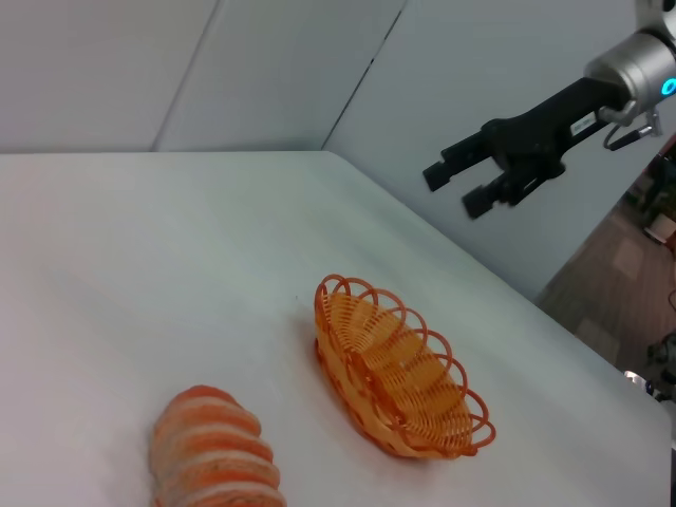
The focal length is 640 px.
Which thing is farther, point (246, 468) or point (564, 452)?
point (564, 452)

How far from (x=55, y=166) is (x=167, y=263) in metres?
0.130

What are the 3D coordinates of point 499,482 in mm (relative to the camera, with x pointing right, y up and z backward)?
(127, -170, -489)

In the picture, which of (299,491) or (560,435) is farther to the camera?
(560,435)

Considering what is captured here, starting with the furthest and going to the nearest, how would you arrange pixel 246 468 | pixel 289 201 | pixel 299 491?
1. pixel 289 201
2. pixel 299 491
3. pixel 246 468

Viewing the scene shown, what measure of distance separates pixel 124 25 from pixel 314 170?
0.393 metres

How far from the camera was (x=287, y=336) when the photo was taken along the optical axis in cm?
50.2

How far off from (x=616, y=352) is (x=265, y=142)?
2.112m

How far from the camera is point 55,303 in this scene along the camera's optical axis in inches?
15.65

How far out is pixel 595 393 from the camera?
736 millimetres

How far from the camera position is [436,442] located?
1.427 feet

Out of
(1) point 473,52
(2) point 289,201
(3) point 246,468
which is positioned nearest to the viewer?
(3) point 246,468

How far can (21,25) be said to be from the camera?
0.438m

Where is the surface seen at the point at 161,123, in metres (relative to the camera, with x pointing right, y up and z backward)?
(-0.165, 0.130, -0.629)

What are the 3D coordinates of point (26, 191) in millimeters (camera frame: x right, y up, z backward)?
(-224, 48, -479)

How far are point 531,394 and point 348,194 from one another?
1.159 ft

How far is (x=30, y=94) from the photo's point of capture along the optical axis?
0.484m

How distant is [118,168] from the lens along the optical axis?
58.5 cm

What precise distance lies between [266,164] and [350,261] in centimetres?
19.4

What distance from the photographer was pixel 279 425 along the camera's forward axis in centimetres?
41.3

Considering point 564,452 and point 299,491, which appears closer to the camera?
point 299,491

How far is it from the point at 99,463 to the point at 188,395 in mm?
53

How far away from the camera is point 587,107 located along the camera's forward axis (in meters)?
0.482
